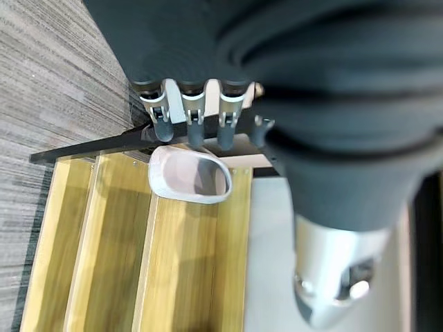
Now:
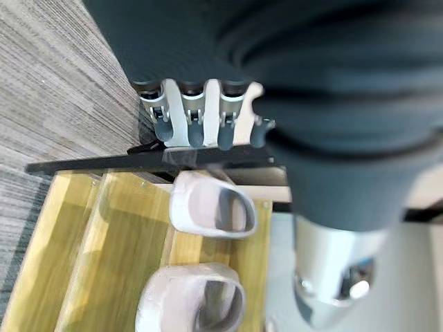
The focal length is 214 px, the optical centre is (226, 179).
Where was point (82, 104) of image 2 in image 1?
[72, 93]
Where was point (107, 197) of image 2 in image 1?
[102, 177]
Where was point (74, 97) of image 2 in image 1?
[64, 88]
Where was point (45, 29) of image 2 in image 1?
[28, 24]
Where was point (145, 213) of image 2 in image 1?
[139, 188]
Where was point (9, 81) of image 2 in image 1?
[2, 80]
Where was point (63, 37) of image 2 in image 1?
[46, 30]
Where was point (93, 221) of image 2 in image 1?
[92, 199]
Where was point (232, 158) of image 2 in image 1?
hidden
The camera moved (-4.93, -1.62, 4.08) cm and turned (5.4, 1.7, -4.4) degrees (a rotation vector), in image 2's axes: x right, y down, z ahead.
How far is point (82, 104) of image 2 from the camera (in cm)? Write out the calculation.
In image 1: (72, 93)
Lens distortion: small
Without the rotation = (72, 93) rotated by (-5.4, -1.7, 4.4) degrees = (74, 103)
Disparity in x = 74 - 82 = -8 px, too small to triangulate
Depth ≈ 58.1 cm
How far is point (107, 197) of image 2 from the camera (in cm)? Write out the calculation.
In image 1: (102, 177)
Lens distortion: small
Without the rotation = (102, 177) rotated by (-5.4, -1.7, 4.4) degrees = (93, 187)
Disparity in x = 93 - 107 = -14 px
Pixels from centre = 93 - 226 = -133 px
Depth = (focal length * move right - pixels from centre * move ahead) / disparity = (214 * (-4.93) - (-133) * 4.08) / (-14) = (-1055.02 - (-542.64)) / (-14) = -512.38 / (-14) = 36.6 cm
